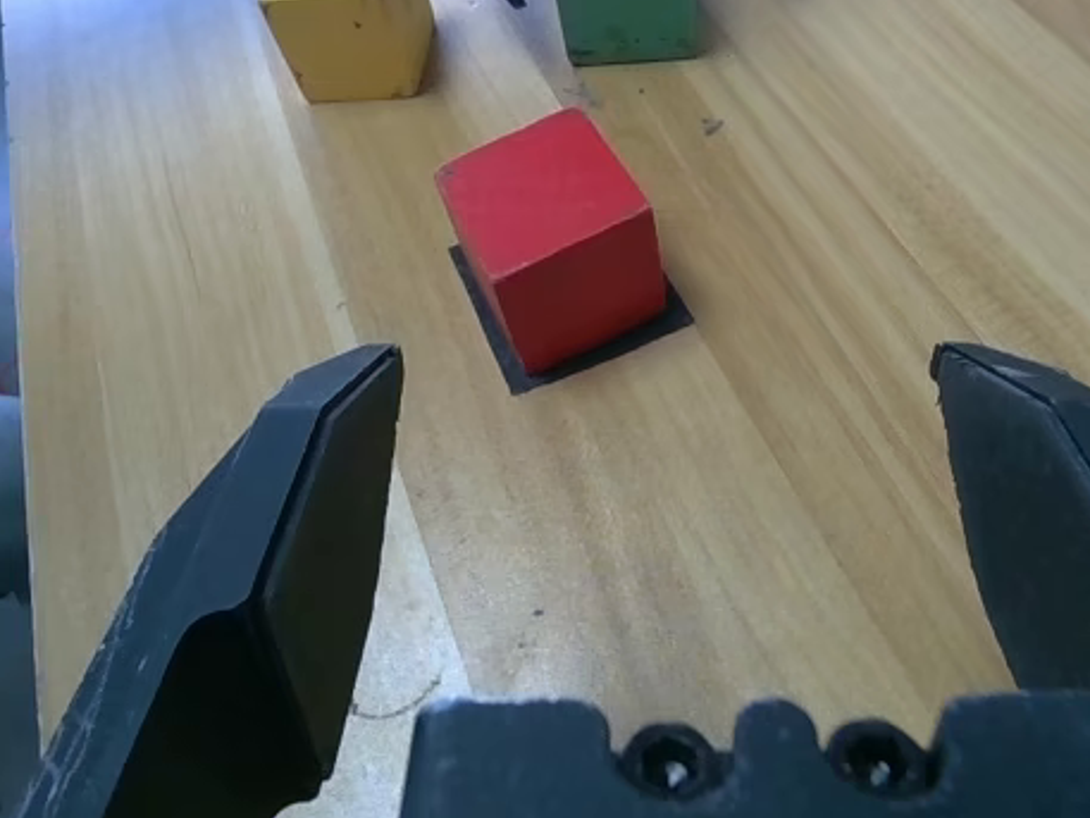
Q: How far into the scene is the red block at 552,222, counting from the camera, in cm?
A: It's about 20.8 cm away.
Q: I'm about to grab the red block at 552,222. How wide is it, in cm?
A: 4.1 cm
